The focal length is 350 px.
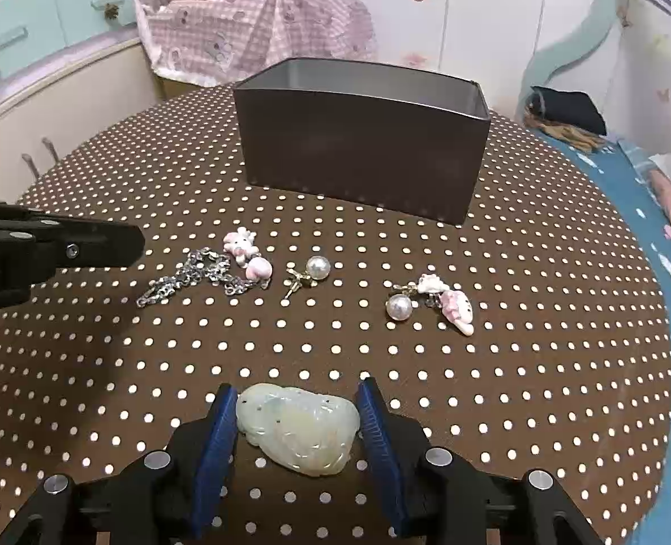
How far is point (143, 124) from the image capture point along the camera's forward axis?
32.7cm

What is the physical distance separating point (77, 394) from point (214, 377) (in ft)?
0.217

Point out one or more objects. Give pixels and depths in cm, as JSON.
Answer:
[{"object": "dotted brown table", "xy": [527, 386], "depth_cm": 12.9}, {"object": "pale green carved jade pendant", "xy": [298, 429], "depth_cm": 10.6}, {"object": "pearl earring", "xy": [315, 270], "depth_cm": 16.0}, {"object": "open grey metal tin", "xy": [357, 160], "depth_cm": 19.0}]

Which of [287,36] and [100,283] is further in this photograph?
[287,36]

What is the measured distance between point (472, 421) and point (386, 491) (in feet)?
0.202

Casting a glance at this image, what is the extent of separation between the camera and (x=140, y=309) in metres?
0.150

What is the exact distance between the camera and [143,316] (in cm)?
14.7

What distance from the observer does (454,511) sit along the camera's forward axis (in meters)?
0.055

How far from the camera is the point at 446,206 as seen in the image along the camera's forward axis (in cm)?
19.4

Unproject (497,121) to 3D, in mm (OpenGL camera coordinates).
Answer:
(187, 174, -343)

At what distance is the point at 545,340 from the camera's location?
0.476 feet

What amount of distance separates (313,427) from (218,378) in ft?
0.151

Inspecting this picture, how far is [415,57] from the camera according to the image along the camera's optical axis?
51.31 inches

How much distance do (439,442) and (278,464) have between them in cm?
5.9

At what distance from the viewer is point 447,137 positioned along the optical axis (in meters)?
0.164

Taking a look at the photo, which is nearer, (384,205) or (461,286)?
(461,286)

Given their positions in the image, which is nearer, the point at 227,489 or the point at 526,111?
the point at 227,489

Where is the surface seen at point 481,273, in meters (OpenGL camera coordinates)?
(0.077, 0.001, -0.174)
